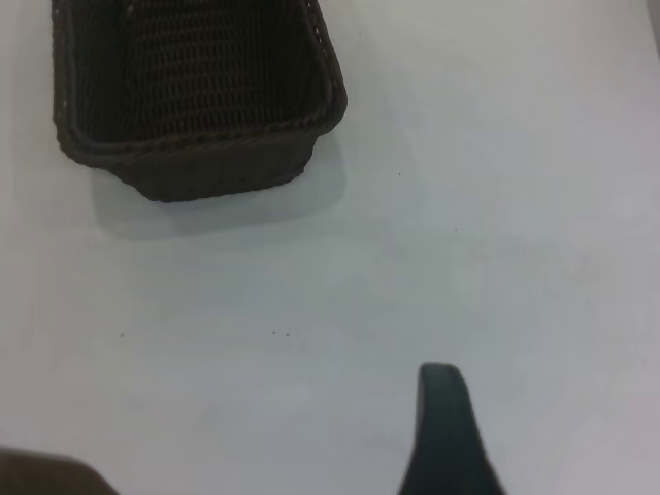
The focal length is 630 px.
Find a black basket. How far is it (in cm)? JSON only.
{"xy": [197, 98], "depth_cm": 54.8}
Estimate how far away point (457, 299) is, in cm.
47.8
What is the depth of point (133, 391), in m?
0.430
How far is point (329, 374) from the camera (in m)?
0.442
